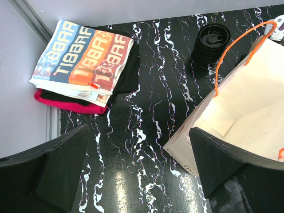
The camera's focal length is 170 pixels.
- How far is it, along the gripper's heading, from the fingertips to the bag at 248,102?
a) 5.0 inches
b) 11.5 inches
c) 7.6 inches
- c
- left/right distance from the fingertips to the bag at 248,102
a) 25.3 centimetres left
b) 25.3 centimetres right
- b
